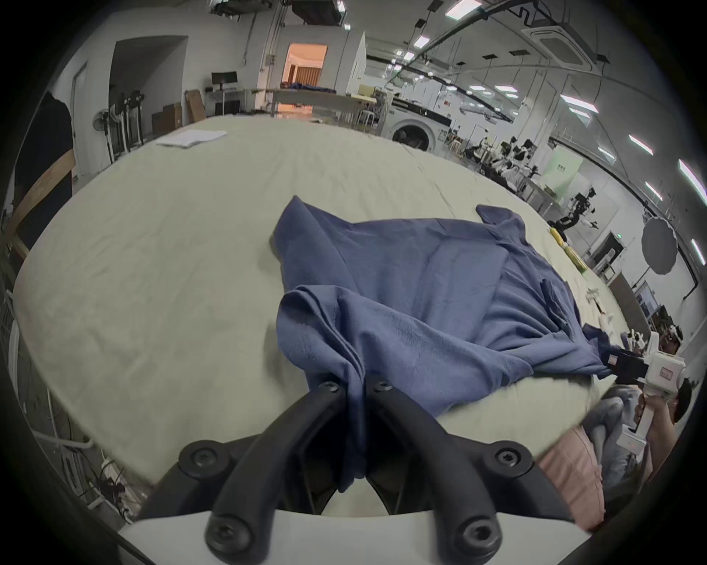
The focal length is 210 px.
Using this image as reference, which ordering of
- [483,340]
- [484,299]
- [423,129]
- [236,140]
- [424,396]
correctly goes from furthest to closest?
[423,129] → [236,140] → [484,299] → [483,340] → [424,396]

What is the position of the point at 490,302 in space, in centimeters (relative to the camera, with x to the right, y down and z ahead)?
(17.3, 2.5, 22.8)

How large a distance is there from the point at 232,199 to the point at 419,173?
0.482 metres

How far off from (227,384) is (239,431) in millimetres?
34

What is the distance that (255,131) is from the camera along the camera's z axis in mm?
488

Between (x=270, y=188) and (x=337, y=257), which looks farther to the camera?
(x=270, y=188)

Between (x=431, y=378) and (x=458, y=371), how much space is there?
0.022m

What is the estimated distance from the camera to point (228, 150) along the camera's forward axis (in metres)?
0.344

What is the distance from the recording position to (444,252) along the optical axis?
26.7cm

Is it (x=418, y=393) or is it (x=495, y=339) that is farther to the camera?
(x=495, y=339)

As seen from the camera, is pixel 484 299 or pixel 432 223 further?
pixel 432 223

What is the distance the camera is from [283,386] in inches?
5.03

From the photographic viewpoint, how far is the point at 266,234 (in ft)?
0.697

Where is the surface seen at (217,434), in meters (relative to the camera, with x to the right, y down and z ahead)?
(-0.090, 0.099, 0.093)

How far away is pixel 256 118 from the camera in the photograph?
0.674 metres

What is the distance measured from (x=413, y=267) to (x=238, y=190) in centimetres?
26.3

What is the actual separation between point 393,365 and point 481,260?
0.250 m

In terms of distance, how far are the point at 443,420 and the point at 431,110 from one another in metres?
2.134

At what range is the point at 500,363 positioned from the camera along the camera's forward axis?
5.13 inches

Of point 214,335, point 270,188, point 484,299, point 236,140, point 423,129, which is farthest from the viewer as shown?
point 423,129

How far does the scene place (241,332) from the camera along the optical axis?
142 millimetres

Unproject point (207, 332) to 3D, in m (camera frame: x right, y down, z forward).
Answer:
(-0.113, 0.038, 0.133)

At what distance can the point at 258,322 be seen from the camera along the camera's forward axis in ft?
0.497
